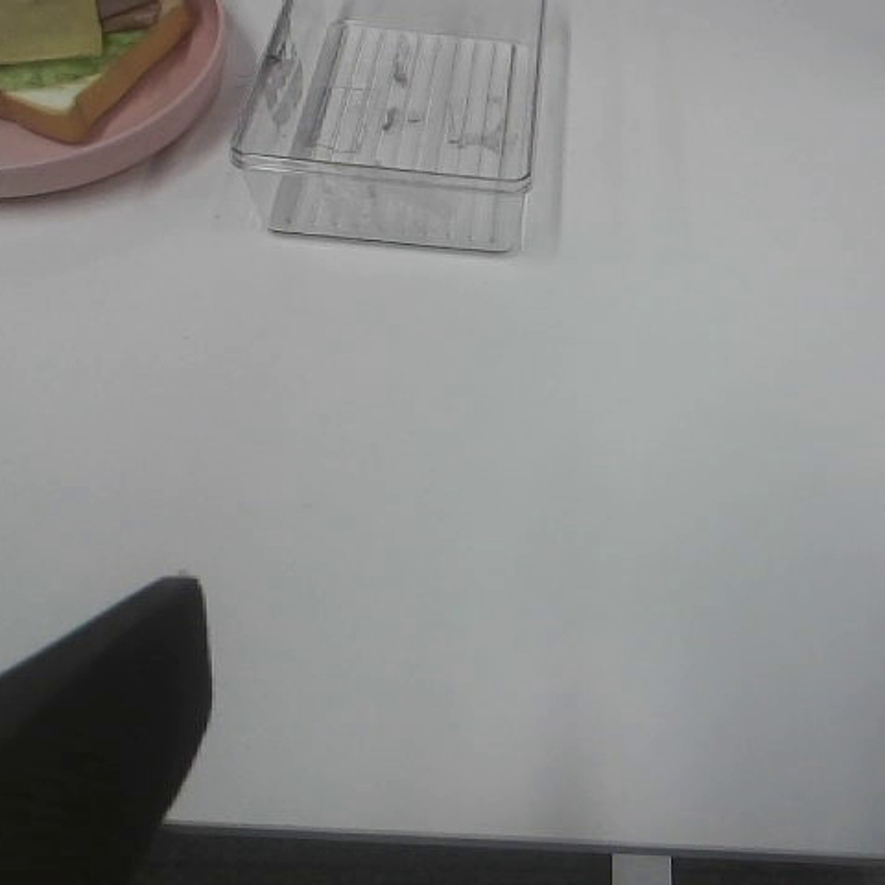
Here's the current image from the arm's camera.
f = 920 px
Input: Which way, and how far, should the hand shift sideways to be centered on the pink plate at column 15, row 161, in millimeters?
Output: Around 253 mm left.
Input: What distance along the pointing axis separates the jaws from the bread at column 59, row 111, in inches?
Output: Still 14.2 in.
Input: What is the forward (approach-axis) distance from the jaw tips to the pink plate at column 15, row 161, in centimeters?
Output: That'd be 36.1 cm.
